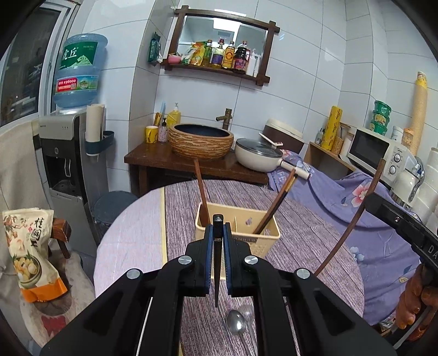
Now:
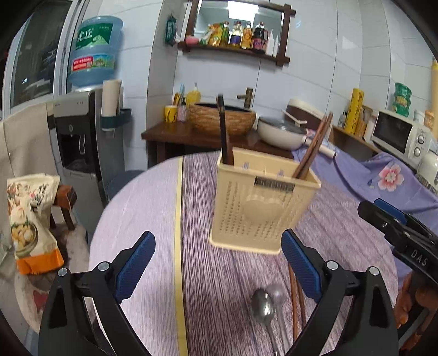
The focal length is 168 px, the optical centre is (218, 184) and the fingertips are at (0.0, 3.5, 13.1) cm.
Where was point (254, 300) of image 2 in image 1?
[229, 319]
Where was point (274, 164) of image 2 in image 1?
[244, 214]
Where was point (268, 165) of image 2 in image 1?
[238, 215]
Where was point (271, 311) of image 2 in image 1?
[243, 326]
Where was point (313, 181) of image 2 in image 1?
[274, 234]
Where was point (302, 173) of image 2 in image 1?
[268, 220]
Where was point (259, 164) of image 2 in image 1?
[230, 214]
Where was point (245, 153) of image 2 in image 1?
[218, 204]
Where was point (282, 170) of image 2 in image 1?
[251, 218]
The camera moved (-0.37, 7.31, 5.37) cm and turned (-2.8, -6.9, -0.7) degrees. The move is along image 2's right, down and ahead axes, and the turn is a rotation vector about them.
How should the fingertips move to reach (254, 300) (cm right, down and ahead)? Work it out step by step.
In image 1: (229, 319)
Lens distortion: too large to triangulate
Estimated depth ≈ 18.3 cm
Right of the camera ≈ 4.8 cm
Down from the camera ≈ 15.7 cm
From the fingertips = (right, down, depth) - fingertips = (4.8, 15.7, 18.3) - (0.0, 3.5, 13.1) = (4.8, 12.2, 5.2) cm
Between the fingers? no
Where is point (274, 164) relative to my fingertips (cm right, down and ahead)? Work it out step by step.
In image 1: (244, 214)
Lens distortion: small
Corrected for the turn = (244, 214) rotated by (2.8, 6.9, 0.7) degrees = (265, 207)
Shift in y = 207 - 164 = 43 px
Pixels from centre = 207 - 184 = 23 px
Depth = (focal length * move down - pixels from centre * move ahead) / shift = (168 * 7.31 - 23 * 5.37) / 43 = (1228.08 - 123.51) / 43 = 1104.57 / 43 = 25.7 cm
Right of the camera ≈ 9.0 cm
Down from the camera ≈ -3.1 cm
From the fingertips = (right, down, depth) - fingertips = (9.0, -3.1, 25.7) - (0.0, 3.5, 13.1) = (9.0, -6.6, 12.6) cm
Between the fingers? no
